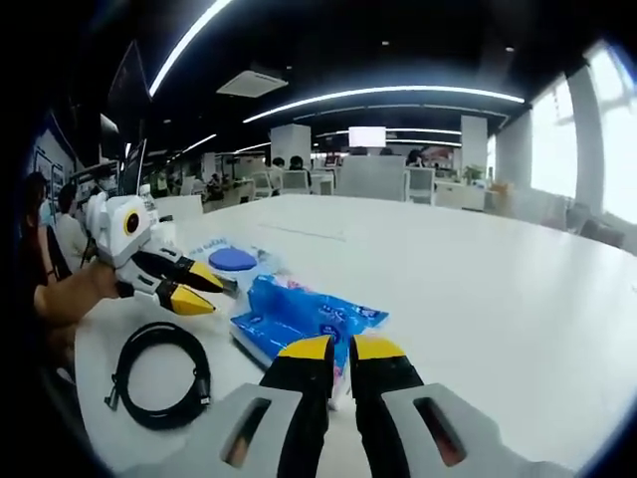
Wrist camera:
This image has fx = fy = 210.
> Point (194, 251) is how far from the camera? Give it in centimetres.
36.5
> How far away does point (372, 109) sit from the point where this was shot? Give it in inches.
178.0
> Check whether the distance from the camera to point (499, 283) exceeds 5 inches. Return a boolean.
True
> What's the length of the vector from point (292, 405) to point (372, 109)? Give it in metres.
5.706
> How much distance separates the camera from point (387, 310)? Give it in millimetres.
242
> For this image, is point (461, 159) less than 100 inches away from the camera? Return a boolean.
False
